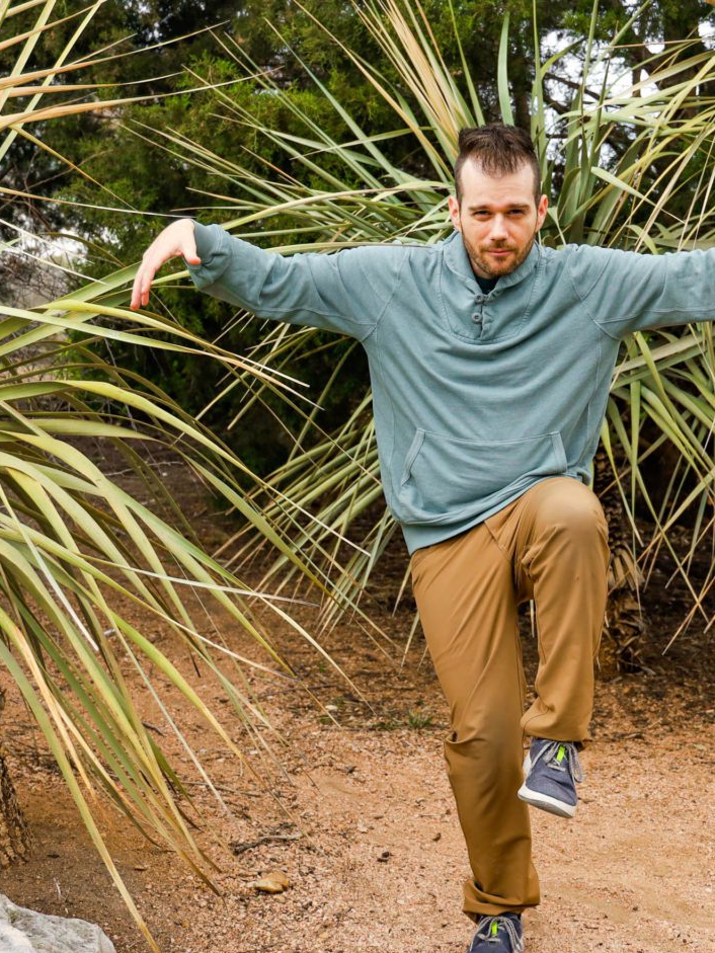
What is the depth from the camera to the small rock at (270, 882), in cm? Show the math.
Opposite edges: (251, 887), (289, 881)
True size across the line of sight ≈ 9.3 cm
Apparent size = √((289 − 251)² + (887 − 881)²) = 38 px
Focal length ≈ 1280 px
Depth = focal length × true size / apparent size = 1280 × 9.3 / 38 = 313.3 cm
